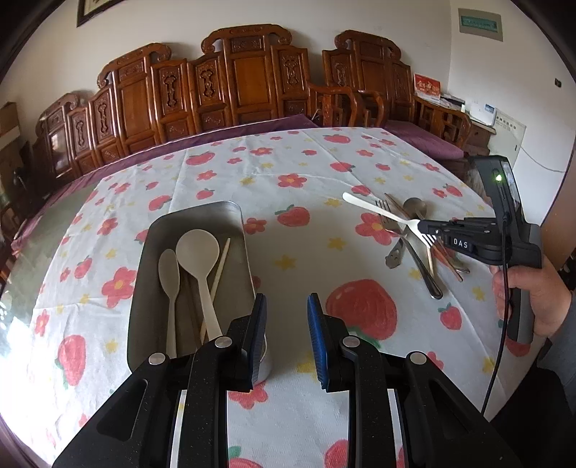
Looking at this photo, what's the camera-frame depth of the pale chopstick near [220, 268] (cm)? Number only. 25.8
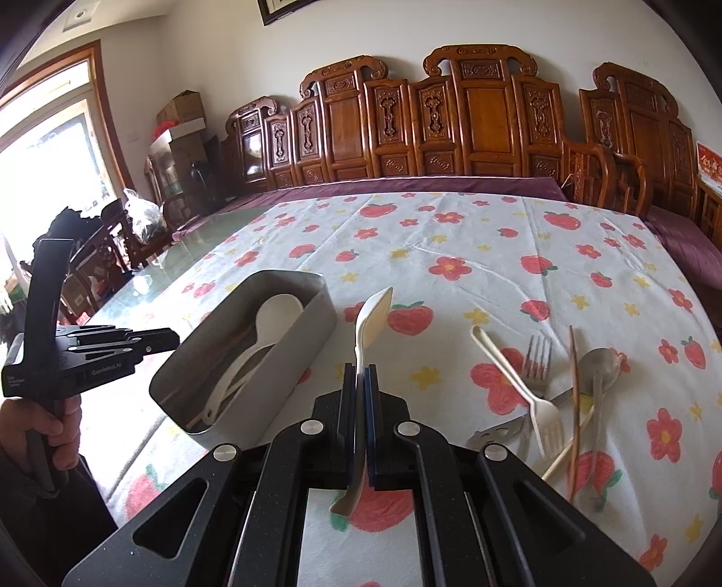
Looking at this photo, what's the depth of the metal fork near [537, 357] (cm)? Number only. 21.6
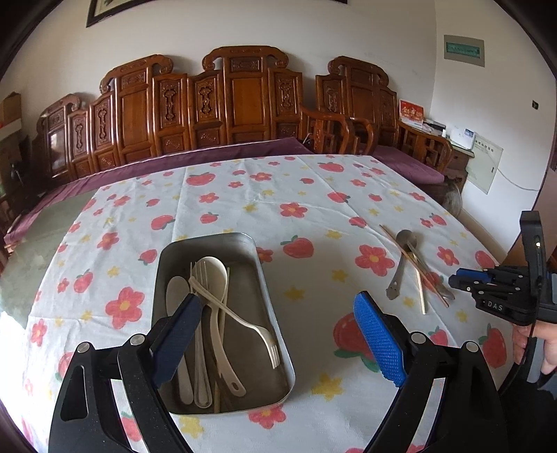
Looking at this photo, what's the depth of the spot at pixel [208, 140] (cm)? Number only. 113.5
